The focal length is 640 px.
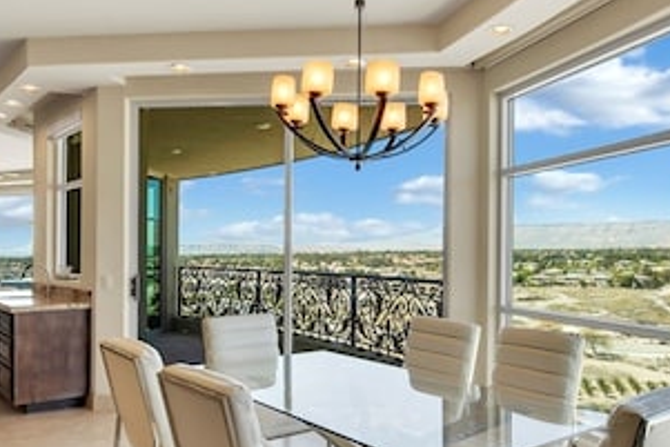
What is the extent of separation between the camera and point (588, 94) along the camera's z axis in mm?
3920

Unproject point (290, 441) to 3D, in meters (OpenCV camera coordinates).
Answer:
(-0.29, 1.44, 4.11)

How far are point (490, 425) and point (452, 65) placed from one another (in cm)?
285

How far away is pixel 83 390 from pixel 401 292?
2628 mm

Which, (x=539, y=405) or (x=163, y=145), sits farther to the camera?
(x=163, y=145)

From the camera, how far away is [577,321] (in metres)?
3.84

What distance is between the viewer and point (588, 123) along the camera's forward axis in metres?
3.89

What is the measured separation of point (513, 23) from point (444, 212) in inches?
58.6

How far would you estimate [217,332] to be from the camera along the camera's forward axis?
3.41 metres

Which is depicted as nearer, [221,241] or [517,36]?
[517,36]

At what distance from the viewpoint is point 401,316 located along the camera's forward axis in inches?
205

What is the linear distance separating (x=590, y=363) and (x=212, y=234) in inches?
122

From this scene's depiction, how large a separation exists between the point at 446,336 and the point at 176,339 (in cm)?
320

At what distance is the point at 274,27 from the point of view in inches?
168

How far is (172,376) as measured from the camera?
181 cm

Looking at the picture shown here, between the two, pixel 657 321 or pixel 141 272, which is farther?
pixel 141 272

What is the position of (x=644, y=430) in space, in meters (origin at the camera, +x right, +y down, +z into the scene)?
(0.72, 0.49, 1.46)

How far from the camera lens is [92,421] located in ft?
14.9

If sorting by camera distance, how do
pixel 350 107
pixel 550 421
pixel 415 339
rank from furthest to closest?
pixel 415 339 > pixel 350 107 > pixel 550 421

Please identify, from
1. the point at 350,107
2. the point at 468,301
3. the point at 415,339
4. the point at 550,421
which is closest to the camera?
the point at 550,421

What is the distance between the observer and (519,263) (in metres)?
4.45

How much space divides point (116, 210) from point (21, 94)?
130 centimetres

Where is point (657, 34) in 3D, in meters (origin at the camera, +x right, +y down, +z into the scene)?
(1.67, -0.97, 3.36)
